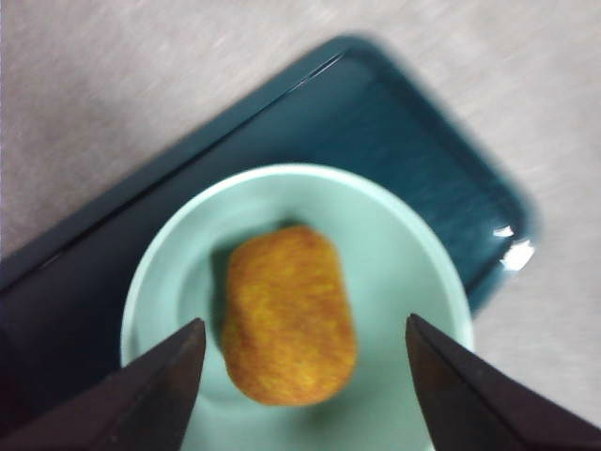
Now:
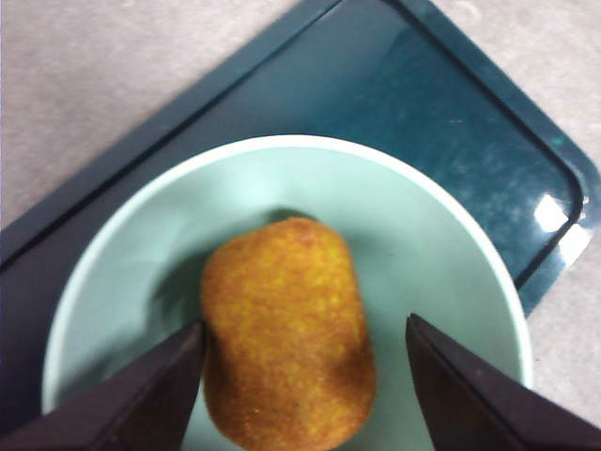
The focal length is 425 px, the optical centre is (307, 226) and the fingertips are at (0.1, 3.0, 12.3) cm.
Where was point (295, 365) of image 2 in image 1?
[299, 331]
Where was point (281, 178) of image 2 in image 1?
[288, 195]
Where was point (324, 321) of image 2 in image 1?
[321, 301]
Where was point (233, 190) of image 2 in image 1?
[252, 203]
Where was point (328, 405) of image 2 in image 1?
[323, 364]
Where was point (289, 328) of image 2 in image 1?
[296, 304]
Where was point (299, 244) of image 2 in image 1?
[304, 244]
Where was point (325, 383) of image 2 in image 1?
[321, 347]
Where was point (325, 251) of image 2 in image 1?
[323, 250]
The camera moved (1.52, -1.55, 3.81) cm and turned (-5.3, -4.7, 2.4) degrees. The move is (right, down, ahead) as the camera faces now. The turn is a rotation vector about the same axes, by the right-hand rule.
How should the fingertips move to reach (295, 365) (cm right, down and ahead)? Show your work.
Match in image 1: (299, 331)
Lens distortion: small
With the camera's turn undone = (299, 331) rotated by (5.3, 4.7, -2.4) degrees = (337, 290)
Disparity in y = 290 − 365 = -75 px
Pixels from centre = 290 − 226 = 64 px
Depth = (focal length × move down − pixels from centre × move ahead) / disparity = (425 × (-1.55) − 64 × 3.81) / (-75) = (-658.75 − 243.84) / (-75) = -902.59 / (-75) = 12.0 cm
Right of the camera = (x − centre x) × depth / focal length = (295 − 307) × 12.0 / 425 = -0.3 cm
Down from the camera = (y − centre y) × depth / focal length = (365 − 226) × 12.0 / 425 = 3.9 cm
From the fingertips = (right, down, depth) − fingertips = (-0.3, 3.9, 12.0) − (0.1, 3.0, 12.3) = (-0.4, 0.9, -0.3) cm
Would the fingertips close on that exact spot? yes
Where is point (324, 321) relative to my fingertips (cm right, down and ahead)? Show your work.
Match in image 1: (321, 301)
Lens distortion: small
With the camera's turn undone = (321, 301) rotated by (5.3, 4.7, -2.4) degrees = (358, 260)
Disparity in y = 260 − 321 = -61 px
Pixels from centre = 260 − 226 = 34 px
Depth = (focal length × move down − pixels from centre × move ahead) / disparity = (425 × (-1.55) − 34 × 3.81) / (-61) = (-658.75 − 129.54) / (-61) = -788.29 / (-61) = 12.9 cm
Right of the camera = (x − centre x) × depth / focal length = (324 − 307) × 12.9 / 425 = 0.5 cm
Down from the camera = (y − centre y) × depth / focal length = (321 − 226) × 12.9 / 425 = 2.9 cm
From the fingertips = (right, down, depth) − fingertips = (0.5, 2.9, 12.9) − (0.1, 3.0, 12.3) = (0.4, -0.1, 0.6) cm
Would the fingertips close on that exact spot? maybe
